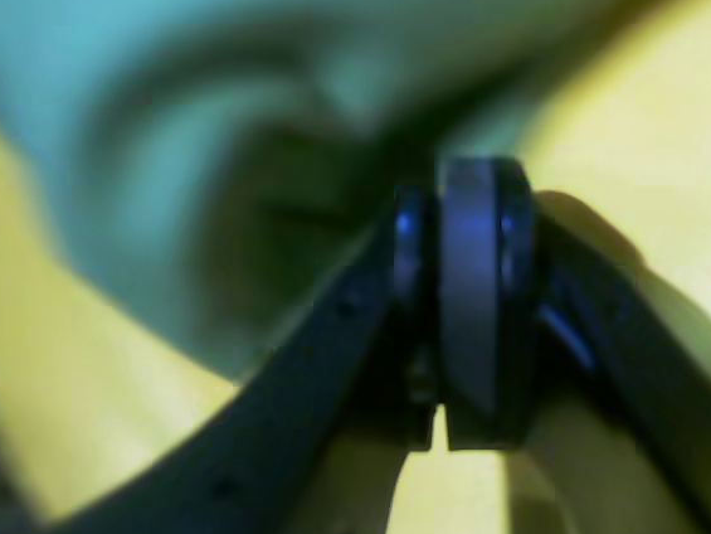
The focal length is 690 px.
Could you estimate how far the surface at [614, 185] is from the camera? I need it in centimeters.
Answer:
Looks like 12.7 cm.
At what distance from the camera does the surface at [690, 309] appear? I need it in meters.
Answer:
The depth is 0.120 m.
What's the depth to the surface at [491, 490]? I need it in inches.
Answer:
Looks like 5.6 in.
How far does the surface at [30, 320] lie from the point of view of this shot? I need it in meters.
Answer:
About 0.228 m.
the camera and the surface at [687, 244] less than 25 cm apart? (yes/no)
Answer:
Yes.
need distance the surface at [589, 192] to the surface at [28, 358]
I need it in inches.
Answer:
I get 7.0 in.
